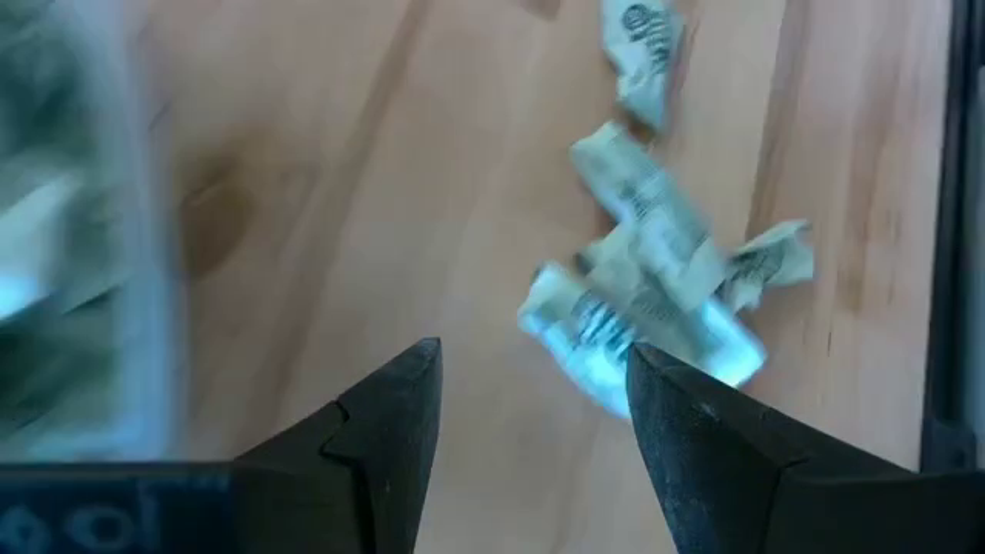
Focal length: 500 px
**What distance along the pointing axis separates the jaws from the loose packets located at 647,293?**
Along the tool axis, the loose packets located at 647,293 sits beyond the tool tip by 0.041 metres.

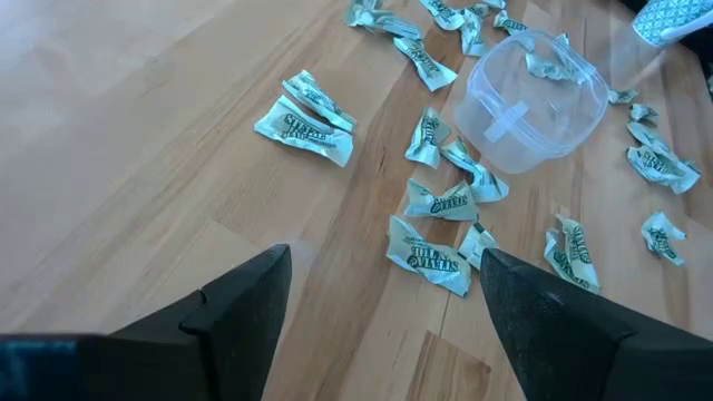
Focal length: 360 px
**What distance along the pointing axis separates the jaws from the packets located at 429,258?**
Along the tool axis, the packets located at 429,258 sits beyond the tool tip by 0.099 metres.

